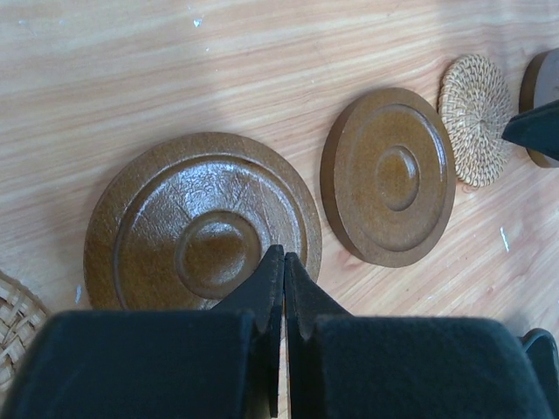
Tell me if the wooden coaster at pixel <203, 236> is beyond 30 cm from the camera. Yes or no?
No.

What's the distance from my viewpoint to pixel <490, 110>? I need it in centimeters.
26.6 cm.

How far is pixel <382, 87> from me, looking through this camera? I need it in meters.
0.211 m.

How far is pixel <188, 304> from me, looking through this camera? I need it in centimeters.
14.8 cm.

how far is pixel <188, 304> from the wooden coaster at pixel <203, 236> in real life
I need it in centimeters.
3.0 cm.

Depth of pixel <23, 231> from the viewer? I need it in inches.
4.9 in.

